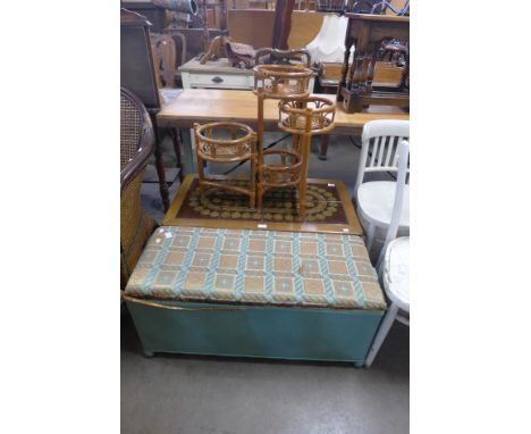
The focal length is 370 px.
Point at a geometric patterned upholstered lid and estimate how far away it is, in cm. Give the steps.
Location: (258, 269)
Endpoints: (137, 263), (376, 274)
Size in pixels = sqrt((376 - 137)^2 + (274 - 263)^2) = 239 px
Real size: about 95.0 cm
Distance from the camera = focal length * real size / size in pixels = 370 * 95.0 / 239 = 147.1 cm
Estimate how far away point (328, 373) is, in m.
1.601
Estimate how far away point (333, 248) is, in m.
1.585
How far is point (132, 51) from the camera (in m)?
1.729
